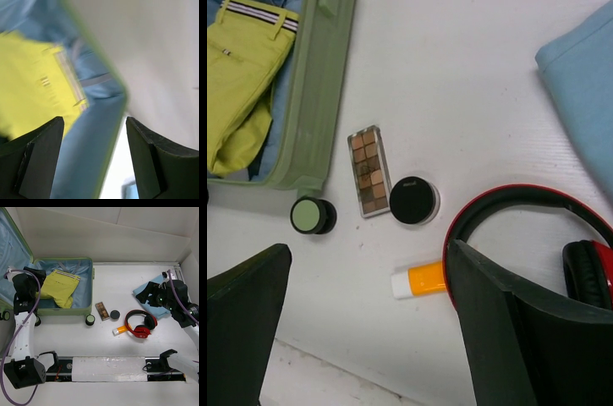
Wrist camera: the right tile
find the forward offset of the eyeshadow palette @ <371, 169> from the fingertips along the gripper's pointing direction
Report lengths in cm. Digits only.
27.1
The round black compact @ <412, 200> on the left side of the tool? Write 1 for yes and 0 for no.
0
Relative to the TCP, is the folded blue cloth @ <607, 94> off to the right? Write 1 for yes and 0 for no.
1
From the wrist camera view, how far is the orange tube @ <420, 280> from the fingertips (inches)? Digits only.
11.1
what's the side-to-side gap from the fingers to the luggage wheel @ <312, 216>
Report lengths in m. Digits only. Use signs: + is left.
0.091
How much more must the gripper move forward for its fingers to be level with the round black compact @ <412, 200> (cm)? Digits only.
19.7
